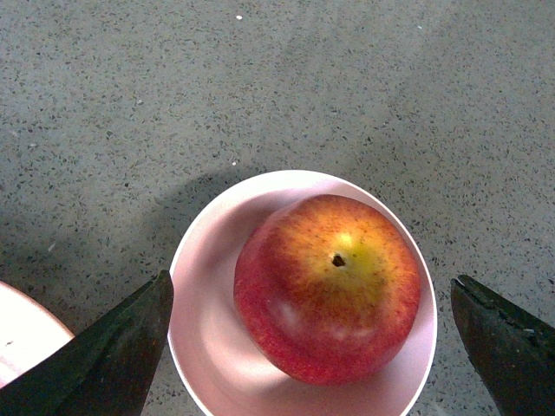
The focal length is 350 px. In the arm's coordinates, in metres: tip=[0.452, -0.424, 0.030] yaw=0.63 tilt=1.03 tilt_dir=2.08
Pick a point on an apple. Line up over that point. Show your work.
Apple: at (326, 285)
Where the gripper would land: (290, 301)
Offset right in the picture ≈ 0.011 m
Offset up in the picture ≈ 0.005 m
Picture right, in the arm's axes = (cos(yaw), sin(yaw)) = (cos(0.63), sin(0.63)) = (0.808, 0.589)
Picture up, in the arm's axes = (-sin(yaw), cos(yaw)) = (-0.589, 0.808)
Move = offset right × picture right + offset up × picture up = 0.011 × (0.808, 0.589) + 0.005 × (-0.589, 0.808) = (0.006, 0.011) m
Goal = tip + move = (0.452, -0.424) + (0.006, 0.011) = (0.458, -0.413) m
Distance to move = √(0.006² + 0.011²) = 0.013 m
Lined up to begin with (within 0.02 m)? 0.013 < 0.02, so yes
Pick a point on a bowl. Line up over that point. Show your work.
Bowl: at (226, 374)
Where the gripper would land: (290, 301)
Offset right in the picture ≈ -0.014 m
Offset up in the picture ≈ -0.021 m
Picture right, in the arm's axes = (cos(yaw), sin(yaw)) = (cos(0.63), sin(0.63)) = (0.808, 0.589)
Picture up, in the arm's axes = (-sin(yaw), cos(yaw)) = (-0.589, 0.808)
Move = offset right × picture right + offset up × picture up = -0.014 × (0.808, 0.589) + (-0.021) × (-0.589, 0.808) = (0.001, -0.025) m
Goal = tip + move = (0.452, -0.424) + (0.001, -0.025) = (0.453, -0.449) m
Distance to move = √(0.001² + (-0.025)²) = 0.025 m
Lined up to begin with (within 0.02 m)? 0.025 ≥ 0.02, so no
